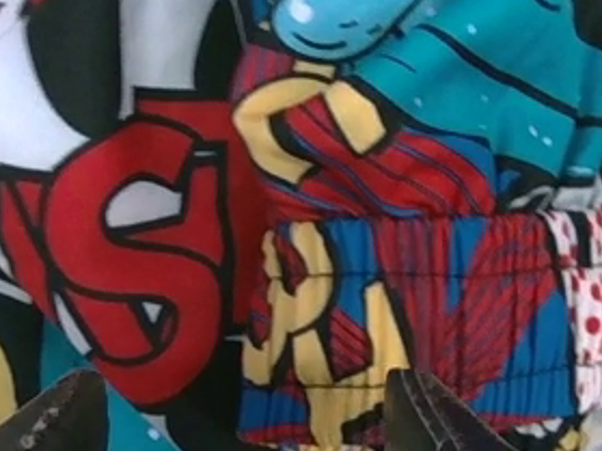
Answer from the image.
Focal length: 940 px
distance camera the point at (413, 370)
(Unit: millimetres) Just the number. 150
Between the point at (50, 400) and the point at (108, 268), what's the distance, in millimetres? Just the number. 47
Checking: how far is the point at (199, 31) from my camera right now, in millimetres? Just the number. 170
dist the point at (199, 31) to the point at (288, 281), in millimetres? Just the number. 48
